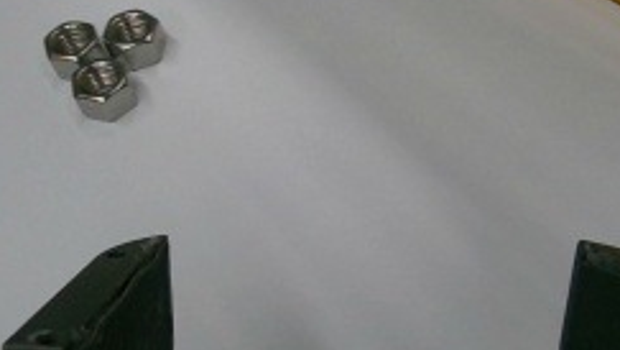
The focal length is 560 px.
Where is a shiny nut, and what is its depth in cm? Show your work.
Location: (136, 39)
Edges: (105, 40), (164, 40)
Size in pixels = 164 − 105 = 59 px
True size ≈ 2.3 cm
Depth = focal length × true size ÷ size in pixels = 560 × 2.3 ÷ 59 = 21.8 cm
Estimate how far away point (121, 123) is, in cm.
21.3
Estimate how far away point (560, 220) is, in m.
0.186
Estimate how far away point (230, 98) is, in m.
0.216
